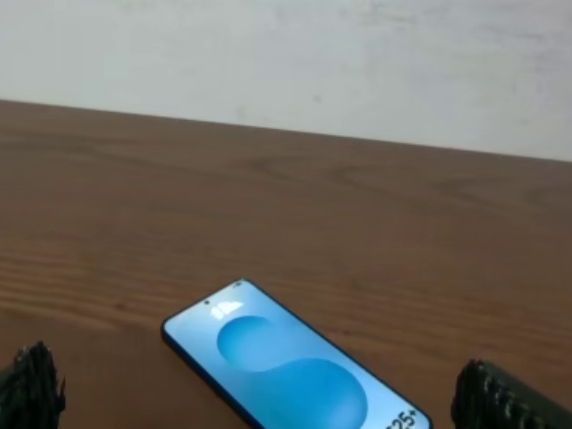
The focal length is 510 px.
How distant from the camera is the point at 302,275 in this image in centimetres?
38.5

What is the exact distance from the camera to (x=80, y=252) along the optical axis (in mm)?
376

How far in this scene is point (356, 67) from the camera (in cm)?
57.6

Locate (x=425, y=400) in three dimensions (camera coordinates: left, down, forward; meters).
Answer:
(-0.081, 0.109, 0.301)

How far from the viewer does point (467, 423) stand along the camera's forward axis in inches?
3.84

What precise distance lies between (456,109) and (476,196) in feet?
0.419

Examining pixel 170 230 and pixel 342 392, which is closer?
pixel 342 392

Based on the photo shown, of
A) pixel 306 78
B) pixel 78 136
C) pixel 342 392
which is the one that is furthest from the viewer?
pixel 306 78

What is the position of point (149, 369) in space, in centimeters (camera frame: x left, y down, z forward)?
(8.0, 9.1, 29.4)

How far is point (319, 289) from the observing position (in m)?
0.373

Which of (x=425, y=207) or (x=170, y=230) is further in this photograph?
(x=425, y=207)

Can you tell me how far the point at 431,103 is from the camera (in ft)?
1.961

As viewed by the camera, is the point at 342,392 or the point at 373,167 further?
the point at 373,167

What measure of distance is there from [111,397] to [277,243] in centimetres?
18.5

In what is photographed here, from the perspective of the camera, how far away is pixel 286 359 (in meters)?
0.303

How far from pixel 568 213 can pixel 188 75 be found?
0.433 meters

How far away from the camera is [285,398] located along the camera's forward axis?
27.9 cm

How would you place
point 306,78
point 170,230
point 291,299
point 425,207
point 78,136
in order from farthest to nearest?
point 306,78, point 78,136, point 425,207, point 170,230, point 291,299

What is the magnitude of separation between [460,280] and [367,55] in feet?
0.941

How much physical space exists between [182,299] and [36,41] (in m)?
0.405

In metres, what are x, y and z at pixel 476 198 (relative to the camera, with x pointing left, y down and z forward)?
(-0.192, -0.017, 0.524)

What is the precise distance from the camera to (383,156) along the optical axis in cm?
58.4

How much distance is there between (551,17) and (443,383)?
1.412 ft
